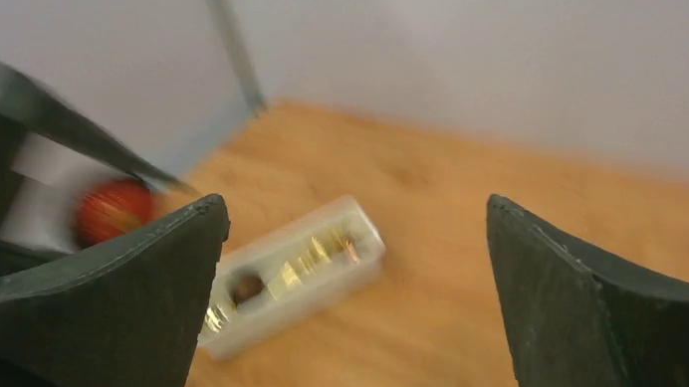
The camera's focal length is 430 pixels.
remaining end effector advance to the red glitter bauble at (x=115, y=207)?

Approx. 4 centimetres.

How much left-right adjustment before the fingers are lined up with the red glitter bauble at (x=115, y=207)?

Best guess: 13 centimetres to the left.

